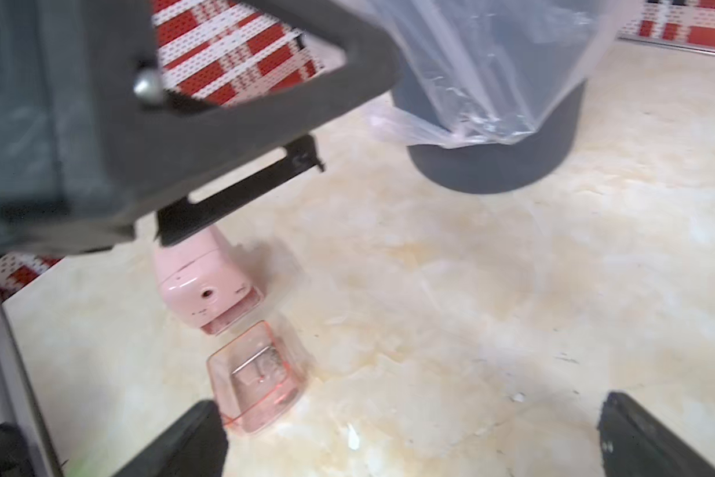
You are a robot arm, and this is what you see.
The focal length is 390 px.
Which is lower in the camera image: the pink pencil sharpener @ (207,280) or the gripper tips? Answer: the gripper tips
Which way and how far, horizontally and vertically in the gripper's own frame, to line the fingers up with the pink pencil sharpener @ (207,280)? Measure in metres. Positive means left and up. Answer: (0.159, -0.095)
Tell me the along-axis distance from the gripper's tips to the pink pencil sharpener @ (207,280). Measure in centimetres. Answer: 18.4
